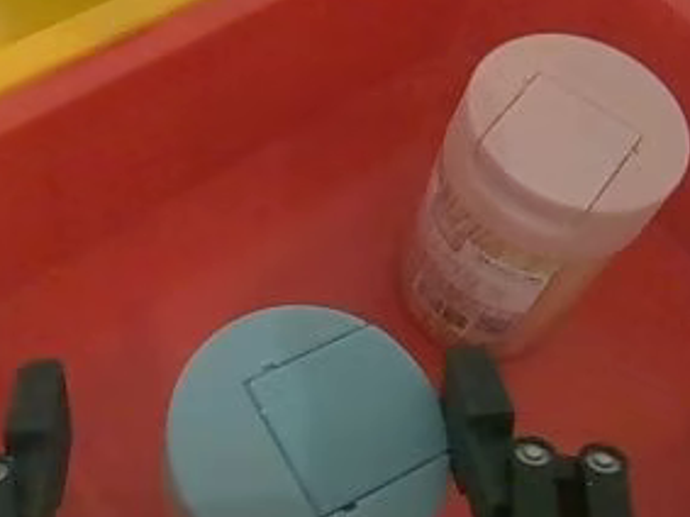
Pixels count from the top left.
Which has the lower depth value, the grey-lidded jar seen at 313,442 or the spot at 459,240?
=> the grey-lidded jar seen at 313,442
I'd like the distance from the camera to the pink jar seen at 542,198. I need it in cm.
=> approximately 20.6 cm
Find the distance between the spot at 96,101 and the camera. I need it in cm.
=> approximately 21.6 cm
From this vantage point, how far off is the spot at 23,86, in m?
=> approximately 0.209 m
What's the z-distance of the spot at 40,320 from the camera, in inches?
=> approximately 10.0 in
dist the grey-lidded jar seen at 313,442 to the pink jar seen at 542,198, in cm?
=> approximately 7.6 cm
